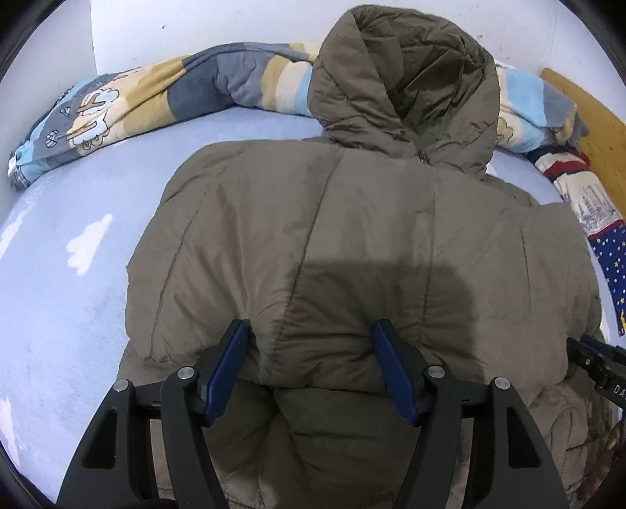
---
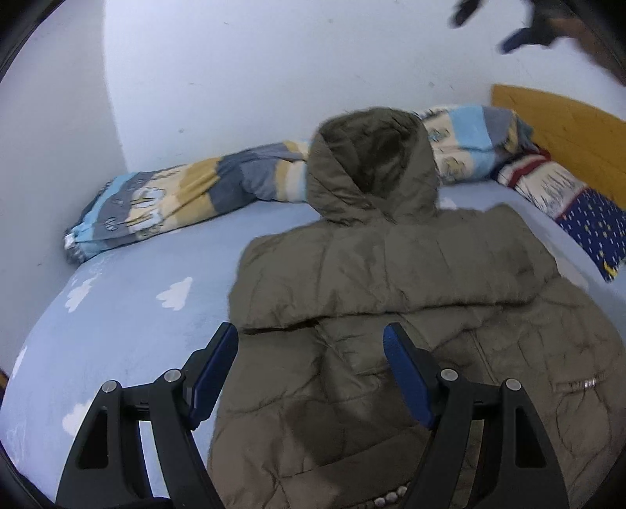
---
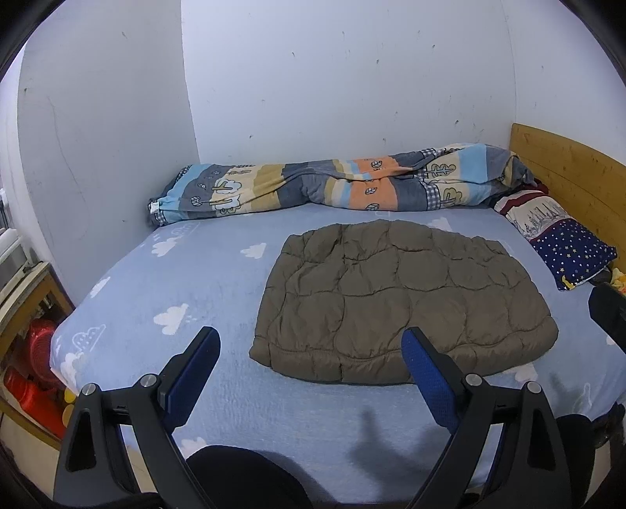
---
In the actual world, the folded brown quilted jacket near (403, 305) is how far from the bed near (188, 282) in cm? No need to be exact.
approximately 50 cm
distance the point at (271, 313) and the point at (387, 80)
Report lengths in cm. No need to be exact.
approximately 122 cm
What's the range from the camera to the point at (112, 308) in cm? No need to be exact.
approximately 47 cm
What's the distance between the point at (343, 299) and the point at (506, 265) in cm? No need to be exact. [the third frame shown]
approximately 35 cm
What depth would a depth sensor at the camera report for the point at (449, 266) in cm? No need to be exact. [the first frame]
approximately 11 cm
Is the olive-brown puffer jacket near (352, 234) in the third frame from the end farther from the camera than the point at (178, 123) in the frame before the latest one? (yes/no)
no
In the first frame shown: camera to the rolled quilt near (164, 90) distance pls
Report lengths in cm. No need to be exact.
approximately 29 cm
